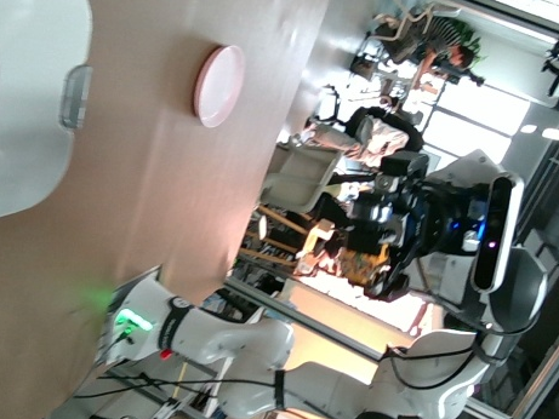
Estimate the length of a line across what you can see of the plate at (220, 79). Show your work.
Actual size ~ 17.9 cm
Edges: (205, 124), (232, 45)
Size in the image = sqrt((232 - 205)**2 + (124 - 45)**2) = 83 px
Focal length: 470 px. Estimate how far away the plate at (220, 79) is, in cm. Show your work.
Depth = focal length * actual size / size in the image = 470 * 17.9 / 83 = 101.4 cm
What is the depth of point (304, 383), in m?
0.888
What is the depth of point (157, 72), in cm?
82.8
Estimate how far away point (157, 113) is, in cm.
88.7
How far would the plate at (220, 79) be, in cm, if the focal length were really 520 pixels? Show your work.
Depth = focal length * actual size / size in the image = 520 * 17.9 / 83 = 112.1 cm
